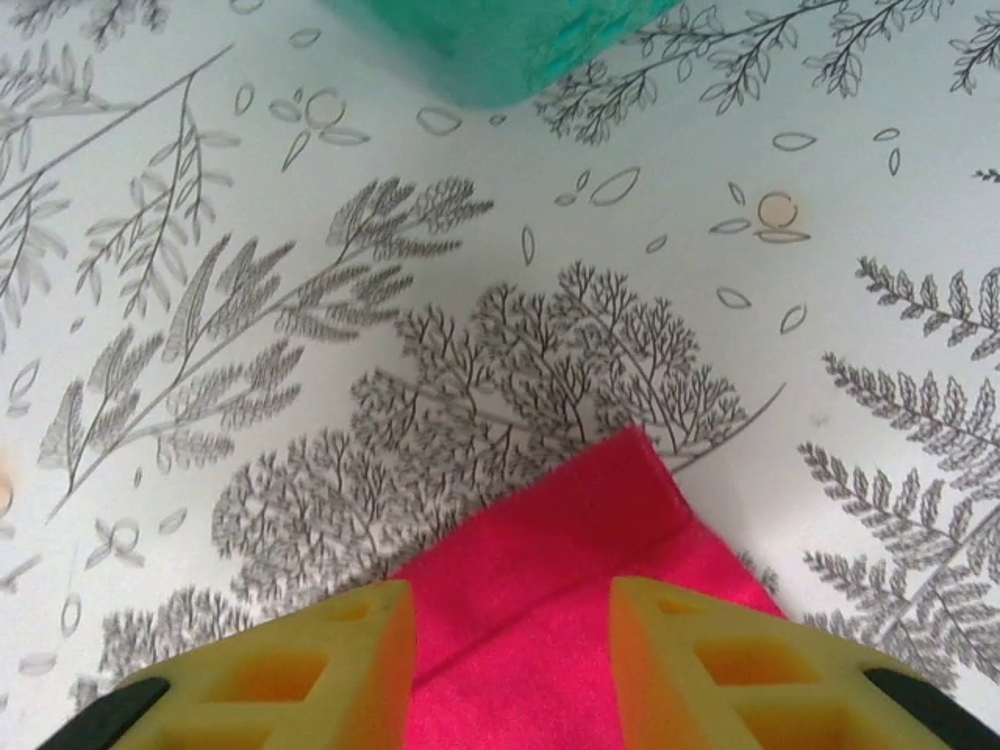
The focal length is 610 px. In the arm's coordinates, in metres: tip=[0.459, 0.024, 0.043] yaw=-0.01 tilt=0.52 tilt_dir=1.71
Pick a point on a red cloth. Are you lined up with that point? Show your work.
Red cloth: pixel (511, 592)
Spot straight below the gripper: (521, 566)
Error right in the picture ≈ -0.002 m
Error up in the picture ≈ -0.005 m
Picture right, in the arm's axes = (cos(yaw), sin(yaw)) = (cos(-0.01), sin(-0.01)) = (1.000, -0.010)
Picture up, in the arm's axes = (-sin(yaw), cos(yaw)) = (0.010, 1.000)
Move = error right · picture right + error up · picture up = -0.002 · (1.000, -0.010) + (-0.005) · (0.010, 1.000) = (-0.002, -0.005) m
Goal = tip + move = (0.459, 0.024) + (-0.002, -0.005) = (0.457, 0.019) m
Length of the move = √((-0.002)² + (-0.005)²) = 0.005 m
Lined up (within 0.02 m)? 0.005 < 0.02, so yes
